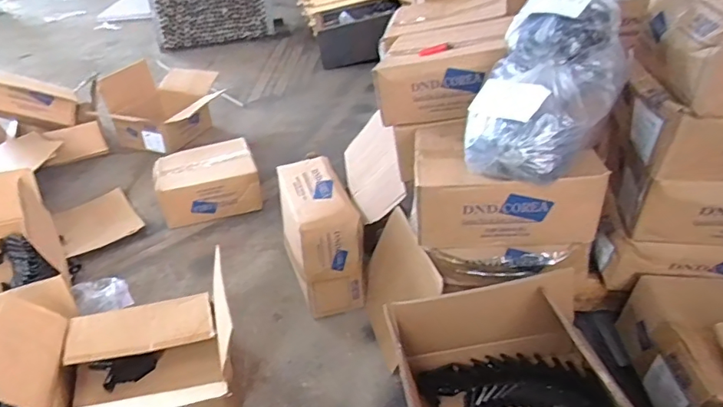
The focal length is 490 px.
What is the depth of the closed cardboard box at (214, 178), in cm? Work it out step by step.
Edge pixels: (156, 195), (258, 172)
Real size ≈ 35.8 cm
Apparent size = sqrt((258 - 156)^2 + (195 - 172)^2) = 105 px
Distance = focal length * real size / apparent size = 490 * 35.8 / 105 = 167.1 cm
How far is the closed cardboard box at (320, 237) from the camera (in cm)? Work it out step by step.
Edge pixels: (302, 160), (345, 312)
Real size ≈ 40.6 cm
Apparent size = sqrt((345 - 302)^2 + (312 - 160)^2) = 158 px
Distance = focal length * real size / apparent size = 490 * 40.6 / 158 = 125.9 cm
